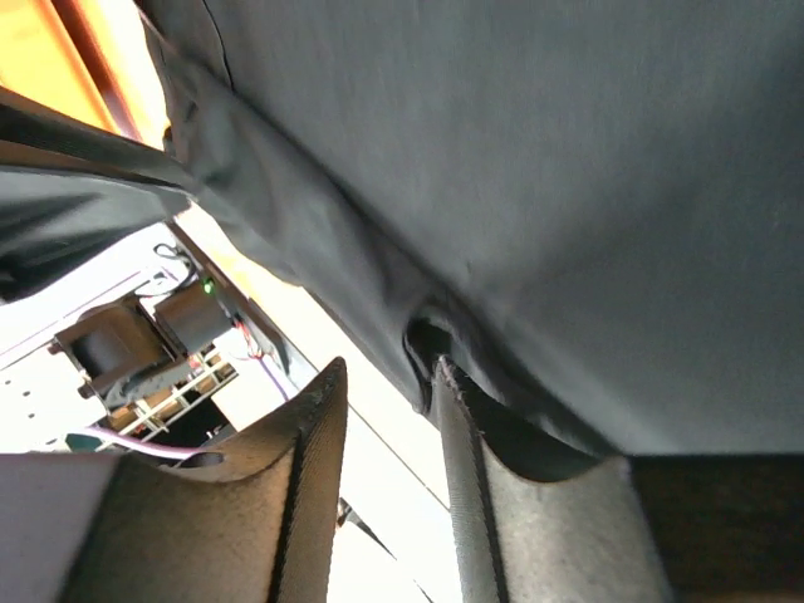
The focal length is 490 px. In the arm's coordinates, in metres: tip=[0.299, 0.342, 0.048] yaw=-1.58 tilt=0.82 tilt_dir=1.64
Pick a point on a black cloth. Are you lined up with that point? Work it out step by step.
Black cloth: pixel (565, 189)
Going straight down, the gripper lands at: (447, 320)
Offset right in the picture ≈ 0.021 m
Offset up in the picture ≈ 0.063 m
Picture right, in the arm's axes = (cos(yaw), sin(yaw)) = (cos(-1.58), sin(-1.58)) = (-0.009, -1.000)
Picture up, in the arm's axes = (-sin(yaw), cos(yaw)) = (1.000, -0.009)
Move = offset right * picture right + offset up * picture up = 0.021 * (-0.009, -1.000) + 0.063 * (1.000, -0.009) = (0.063, -0.022) m
New position = tip + move = (0.299, 0.342) + (0.063, -0.022) = (0.362, 0.320) m
Length of the move = sqrt(0.063^2 + (-0.022)^2) = 0.067 m
Lined up (within 0.02 m)? 0.067 >= 0.02, so no
